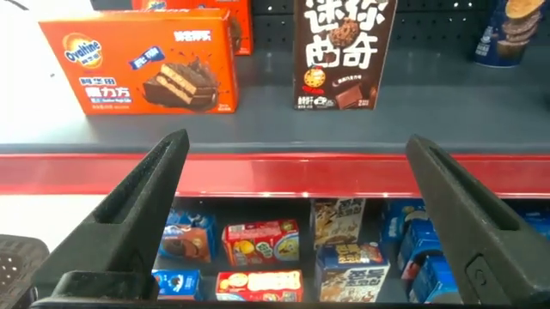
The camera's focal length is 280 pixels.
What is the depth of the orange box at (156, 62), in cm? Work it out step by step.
Physical span ≈ 17.4 cm
Opposite edges: (60, 65), (233, 60)
Apparent span = √((233 − 60)² + (65 − 60)²) = 173 px
Distance from the camera = focal length × physical span / apparent span = 280 × 17.4 / 173 = 28.2 cm
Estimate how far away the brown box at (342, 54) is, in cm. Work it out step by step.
Physical span ≈ 8.9 cm
Opposite edges: (295, 54), (385, 54)
Apparent span = 385 − 295 = 90 px
Distance from the camera = focal length × physical span / apparent span = 280 × 8.9 / 90 = 27.7 cm
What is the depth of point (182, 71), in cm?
27.7
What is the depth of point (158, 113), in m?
0.311
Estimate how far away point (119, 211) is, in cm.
8.5
